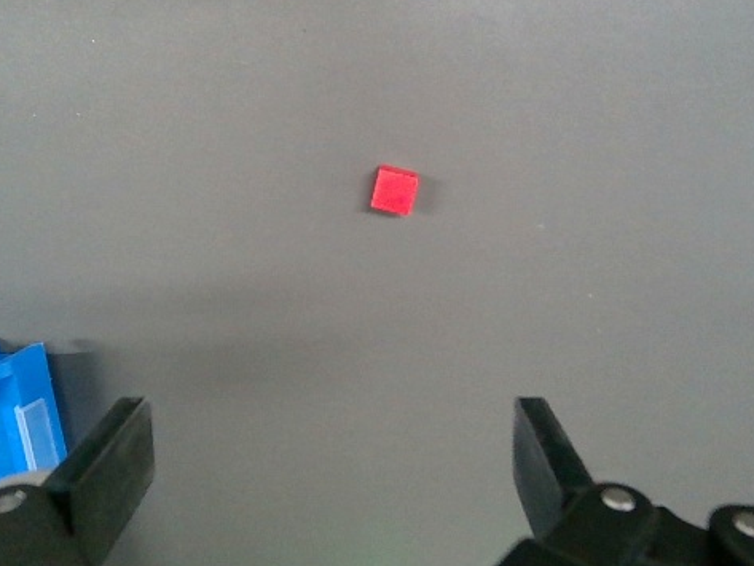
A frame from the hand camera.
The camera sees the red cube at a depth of 58 cm.
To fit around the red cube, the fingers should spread 4 cm.
